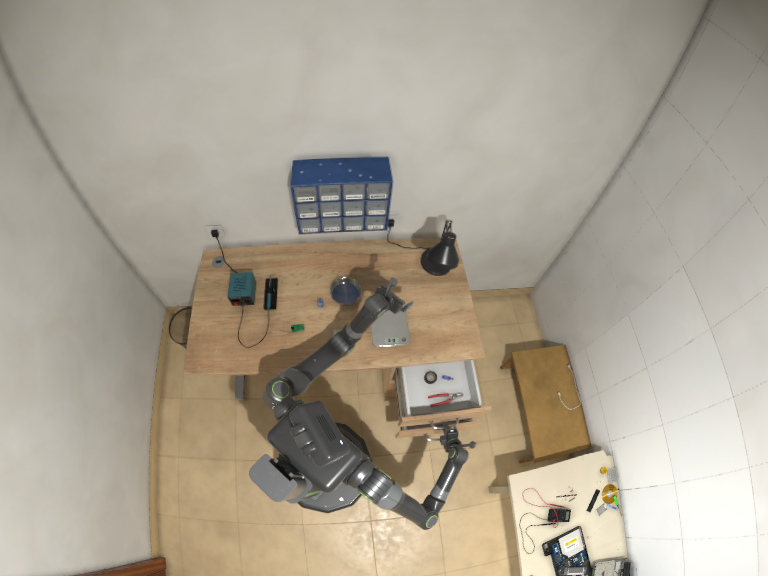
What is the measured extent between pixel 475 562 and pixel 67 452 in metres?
2.249

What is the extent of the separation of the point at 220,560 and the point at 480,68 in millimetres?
2789

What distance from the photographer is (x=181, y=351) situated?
222.0cm

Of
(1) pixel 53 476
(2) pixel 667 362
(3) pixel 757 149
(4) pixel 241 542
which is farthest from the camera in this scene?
(4) pixel 241 542

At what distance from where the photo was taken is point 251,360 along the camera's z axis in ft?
4.950

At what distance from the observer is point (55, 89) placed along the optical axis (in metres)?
0.813

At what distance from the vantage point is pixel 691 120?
1.001m

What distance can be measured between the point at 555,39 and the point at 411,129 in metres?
0.672

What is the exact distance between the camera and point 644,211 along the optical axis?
1401 millimetres

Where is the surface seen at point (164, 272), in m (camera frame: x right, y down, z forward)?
(-1.353, -0.096, 1.935)

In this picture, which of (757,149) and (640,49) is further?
(640,49)

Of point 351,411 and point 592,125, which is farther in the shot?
point 351,411

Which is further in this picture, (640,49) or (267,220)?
(267,220)

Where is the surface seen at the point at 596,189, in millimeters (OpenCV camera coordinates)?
(1167, -541, 1689)

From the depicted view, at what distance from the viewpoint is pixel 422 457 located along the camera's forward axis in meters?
2.009

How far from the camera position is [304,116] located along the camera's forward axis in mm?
1218

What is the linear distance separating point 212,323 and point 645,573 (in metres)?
2.638

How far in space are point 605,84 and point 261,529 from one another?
284.8 cm

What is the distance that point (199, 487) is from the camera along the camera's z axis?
177.7 centimetres

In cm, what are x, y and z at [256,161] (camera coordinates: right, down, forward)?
(-52.9, -52.5, 136.8)

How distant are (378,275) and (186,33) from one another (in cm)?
136.2

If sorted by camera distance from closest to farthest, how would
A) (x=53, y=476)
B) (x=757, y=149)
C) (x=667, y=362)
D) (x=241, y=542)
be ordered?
(x=757, y=149) < (x=53, y=476) < (x=667, y=362) < (x=241, y=542)

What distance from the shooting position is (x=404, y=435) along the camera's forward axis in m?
1.639
